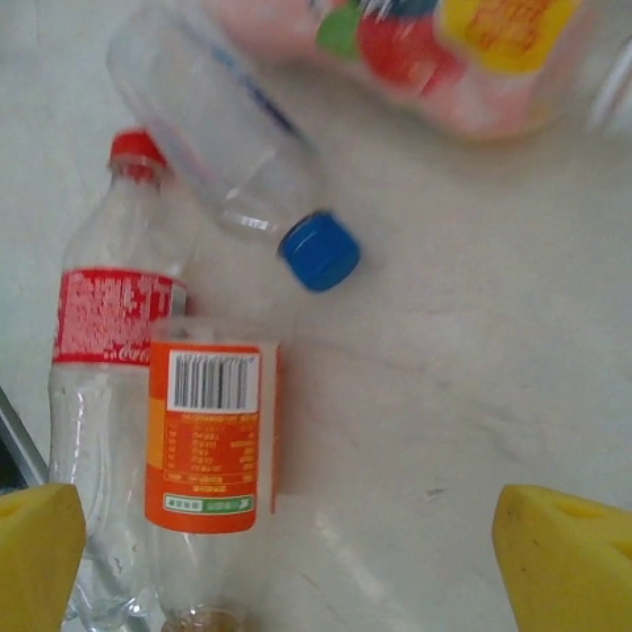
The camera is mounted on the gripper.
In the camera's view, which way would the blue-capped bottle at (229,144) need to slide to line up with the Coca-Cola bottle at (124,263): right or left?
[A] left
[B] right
A
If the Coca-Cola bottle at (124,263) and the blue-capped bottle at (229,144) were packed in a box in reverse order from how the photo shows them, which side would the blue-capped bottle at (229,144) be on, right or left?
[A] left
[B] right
A
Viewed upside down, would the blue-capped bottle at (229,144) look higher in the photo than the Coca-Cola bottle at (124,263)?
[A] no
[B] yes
A
